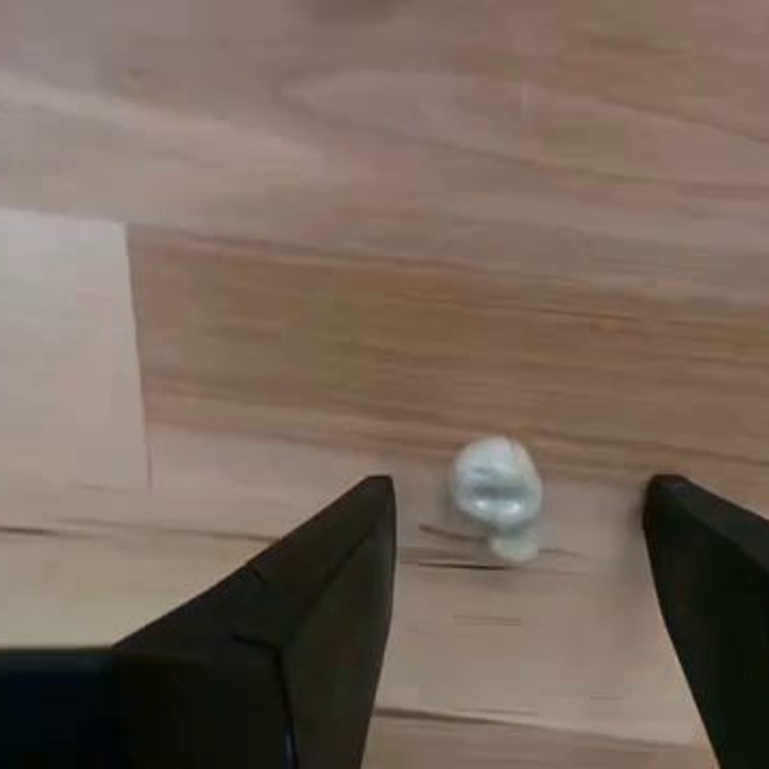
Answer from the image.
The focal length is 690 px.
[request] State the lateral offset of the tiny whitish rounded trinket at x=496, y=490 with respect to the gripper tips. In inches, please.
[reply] left 0.2 in
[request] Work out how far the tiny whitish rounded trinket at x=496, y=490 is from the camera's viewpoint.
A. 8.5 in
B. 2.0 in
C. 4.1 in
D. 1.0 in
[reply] C
